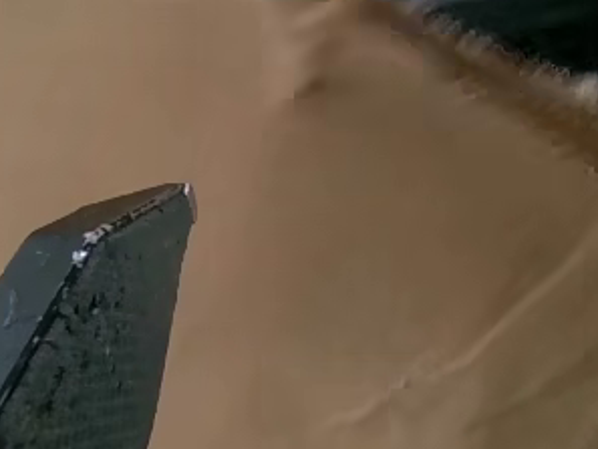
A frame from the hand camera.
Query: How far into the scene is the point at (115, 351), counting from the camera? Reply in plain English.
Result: Relative to the camera, the point at (115, 351) sits at a depth of 7.9 centimetres.
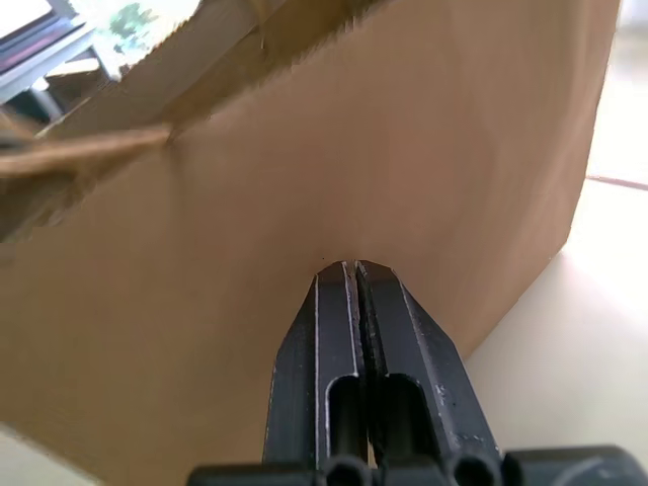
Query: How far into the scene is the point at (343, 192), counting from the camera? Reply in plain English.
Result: Relative to the camera, the point at (343, 192) sits at a depth of 8.9 centimetres.
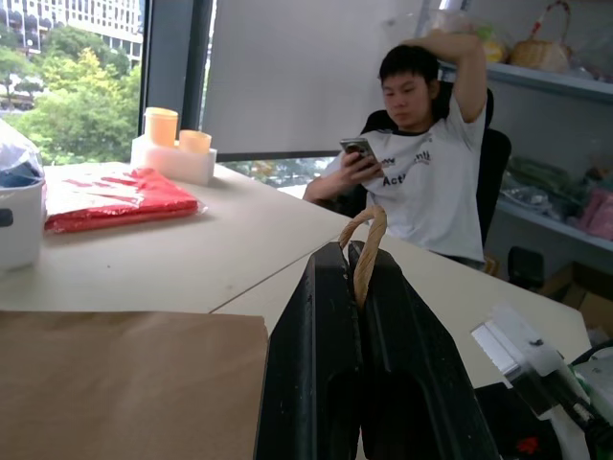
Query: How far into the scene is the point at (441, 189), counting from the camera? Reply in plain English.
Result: Relative to the camera, the point at (441, 189) sits at a depth of 96.3 centimetres.
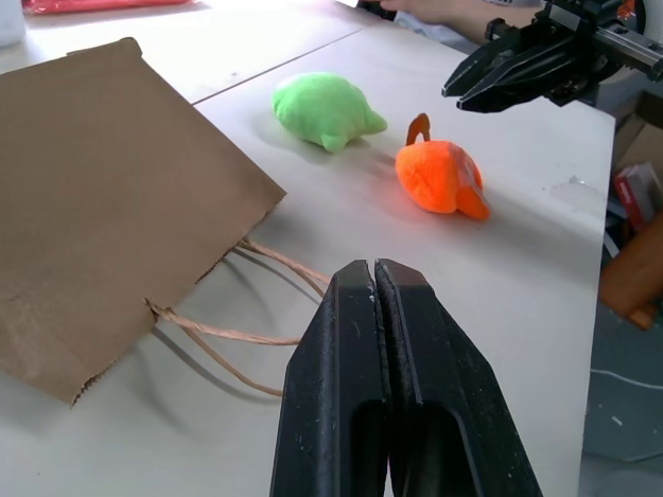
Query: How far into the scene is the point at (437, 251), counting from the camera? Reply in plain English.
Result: Relative to the camera, the point at (437, 251) sits at a depth of 32.5 centimetres.
